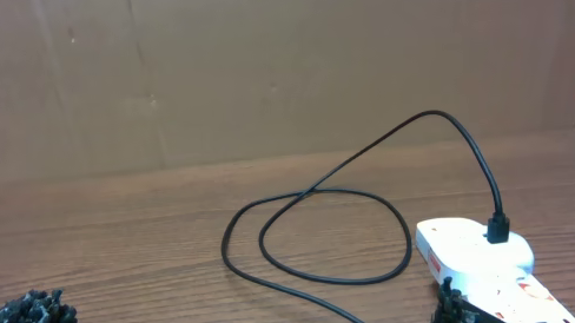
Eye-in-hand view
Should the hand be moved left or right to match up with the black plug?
Right.

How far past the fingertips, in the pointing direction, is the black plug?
About 16.9 centimetres.

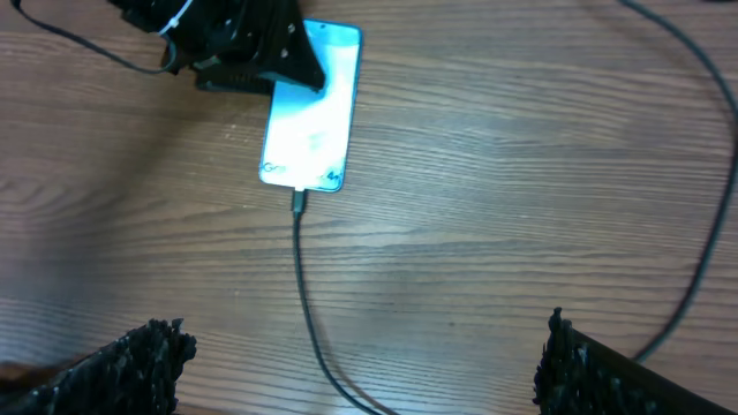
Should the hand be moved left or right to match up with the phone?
Left.

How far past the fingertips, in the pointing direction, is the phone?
About 27.7 centimetres.

